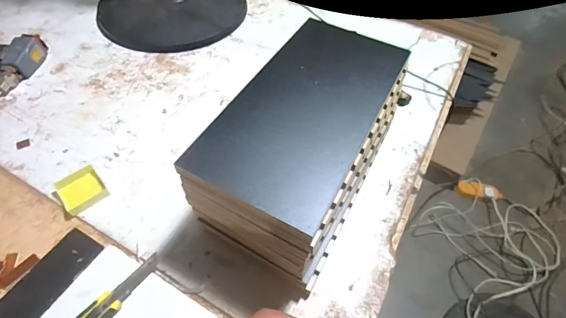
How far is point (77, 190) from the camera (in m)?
0.552
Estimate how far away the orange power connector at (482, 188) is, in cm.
144.7
